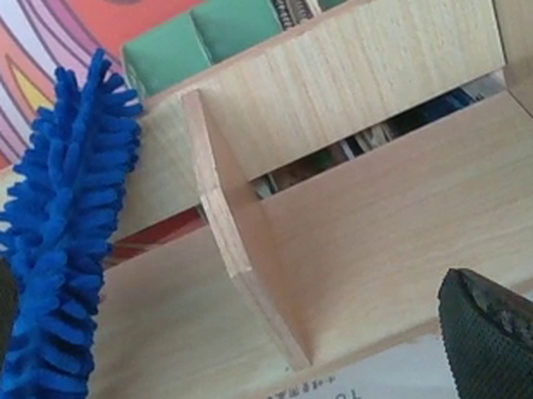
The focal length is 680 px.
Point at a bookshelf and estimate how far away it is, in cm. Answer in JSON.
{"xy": [528, 188], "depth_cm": 39.0}
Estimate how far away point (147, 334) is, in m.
0.439
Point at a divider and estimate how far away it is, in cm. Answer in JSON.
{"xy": [241, 231], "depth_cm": 33.5}
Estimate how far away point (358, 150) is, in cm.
55.1
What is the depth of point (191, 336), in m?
0.422
